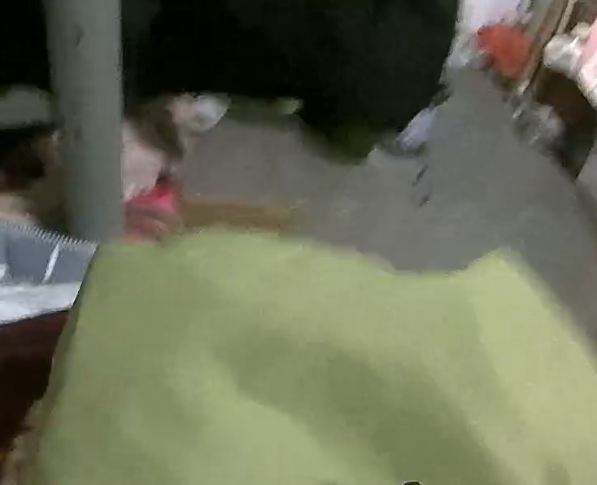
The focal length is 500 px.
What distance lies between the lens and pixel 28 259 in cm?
37.2

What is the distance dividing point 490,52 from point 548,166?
1.081m

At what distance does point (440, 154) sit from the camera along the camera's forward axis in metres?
1.984

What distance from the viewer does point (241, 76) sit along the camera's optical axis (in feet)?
1.279

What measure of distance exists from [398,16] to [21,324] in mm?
368

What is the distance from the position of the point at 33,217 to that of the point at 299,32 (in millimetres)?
274

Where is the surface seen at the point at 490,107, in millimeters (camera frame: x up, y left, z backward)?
(770, -1072, -2563)

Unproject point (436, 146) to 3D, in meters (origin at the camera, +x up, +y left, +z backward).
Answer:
(0.410, -0.579, -2.018)

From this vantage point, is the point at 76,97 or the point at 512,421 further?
the point at 76,97

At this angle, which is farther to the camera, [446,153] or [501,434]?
[446,153]

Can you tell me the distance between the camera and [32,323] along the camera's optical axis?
340 mm

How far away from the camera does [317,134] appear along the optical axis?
6.023 ft

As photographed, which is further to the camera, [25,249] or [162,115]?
[162,115]

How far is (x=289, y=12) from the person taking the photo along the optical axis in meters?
0.339

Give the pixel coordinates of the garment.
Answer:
(297, 434)

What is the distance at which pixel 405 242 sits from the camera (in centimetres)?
150.5

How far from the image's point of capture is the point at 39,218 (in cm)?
40.1

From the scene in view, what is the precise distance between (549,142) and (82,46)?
2.597m
